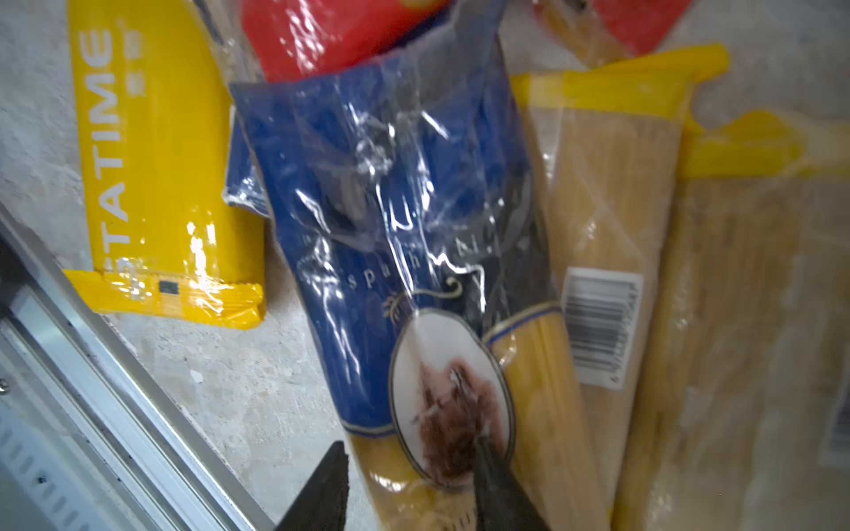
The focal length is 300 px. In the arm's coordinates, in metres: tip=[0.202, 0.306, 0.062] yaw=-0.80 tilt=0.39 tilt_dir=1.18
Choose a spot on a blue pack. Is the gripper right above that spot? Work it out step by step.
Blue pack: at (368, 206)
Spot straight below the gripper: (413, 451)
Error right in the image ≈ -0.012 m
Error up in the image ≈ 0.071 m
Image right, in the arm's axes = (cos(yaw), sin(yaw)) = (cos(-0.80), sin(-0.80)) = (0.697, -0.717)
Image up, in the arm's axes = (-sin(yaw), cos(yaw)) = (0.717, 0.697)
Move = error right × image right + error up × image up = -0.012 × (0.697, -0.717) + 0.071 × (0.717, 0.697) = (0.043, 0.058) m
New position = tip + move = (0.202, 0.306) + (0.043, 0.058) = (0.245, 0.364) m
Distance to move = √(0.043² + 0.058²) = 0.072 m
Lined up (within 0.02 m)? 0.072 ≥ 0.02, so no
